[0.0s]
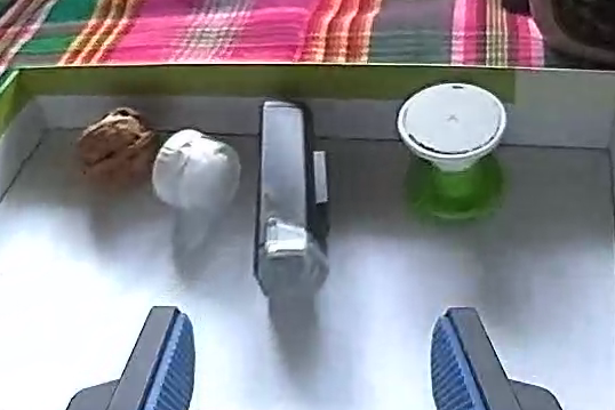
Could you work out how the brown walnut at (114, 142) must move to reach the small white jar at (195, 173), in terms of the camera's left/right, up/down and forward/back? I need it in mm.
Right 33 millimetres, then down 11 millimetres, then back 16 millimetres
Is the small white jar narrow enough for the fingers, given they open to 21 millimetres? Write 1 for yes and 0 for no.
0
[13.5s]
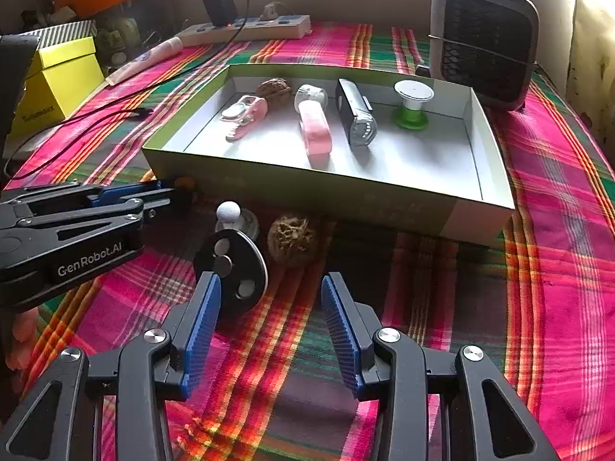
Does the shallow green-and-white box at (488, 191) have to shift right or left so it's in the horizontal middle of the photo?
Left
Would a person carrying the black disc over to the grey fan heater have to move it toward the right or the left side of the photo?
Right
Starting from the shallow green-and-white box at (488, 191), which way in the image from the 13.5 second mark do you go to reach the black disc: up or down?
Down
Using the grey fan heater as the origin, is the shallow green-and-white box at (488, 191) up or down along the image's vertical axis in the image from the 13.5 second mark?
Down
